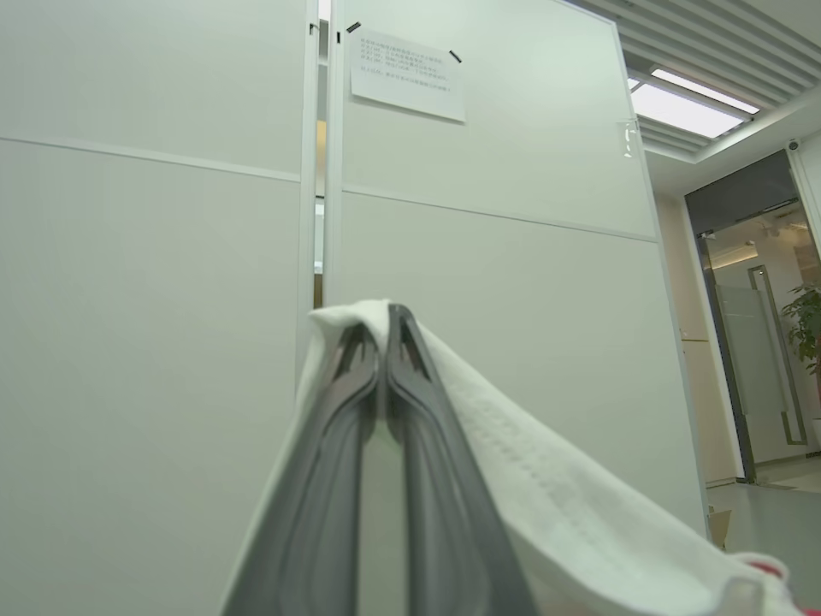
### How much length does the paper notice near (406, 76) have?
31 cm

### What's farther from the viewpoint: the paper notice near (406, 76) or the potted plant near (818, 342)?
the potted plant

